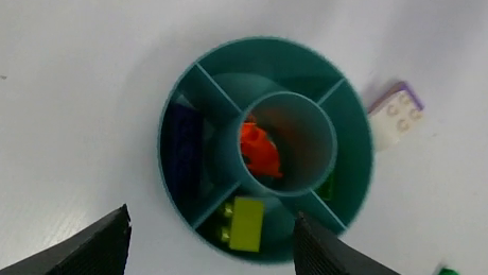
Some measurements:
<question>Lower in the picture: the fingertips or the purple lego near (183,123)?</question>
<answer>the fingertips</answer>
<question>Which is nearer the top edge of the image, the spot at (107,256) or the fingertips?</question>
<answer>the fingertips</answer>
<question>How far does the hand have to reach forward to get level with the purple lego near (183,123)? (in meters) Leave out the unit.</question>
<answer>0.132</answer>
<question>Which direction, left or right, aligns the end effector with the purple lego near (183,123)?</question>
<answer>left</answer>
